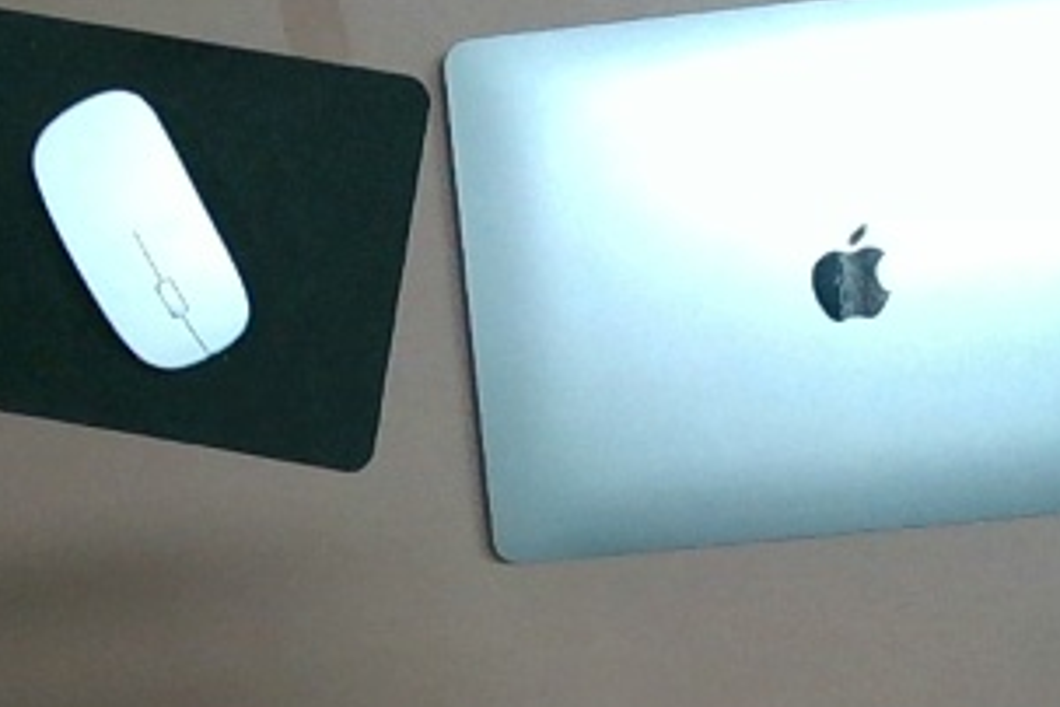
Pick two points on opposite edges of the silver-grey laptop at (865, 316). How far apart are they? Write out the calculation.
Actual size ≈ 20.9 cm
Endpoints: (835, 0), (885, 526)
Apparent size = √((885 - 835)² + (526 - 0)²) = 528 px
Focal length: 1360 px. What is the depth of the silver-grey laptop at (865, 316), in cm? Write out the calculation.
Depth = focal length · actual size / apparent size = 1360 · 20.9 / 528 = 53.8 cm
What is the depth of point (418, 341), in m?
0.562
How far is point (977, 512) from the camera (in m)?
0.557
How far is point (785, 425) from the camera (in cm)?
55.4
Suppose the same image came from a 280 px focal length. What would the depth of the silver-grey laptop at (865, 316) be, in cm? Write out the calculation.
Depth = focal length · actual size / apparent size = 280 · 20.9 / 528 = 11.1 cm
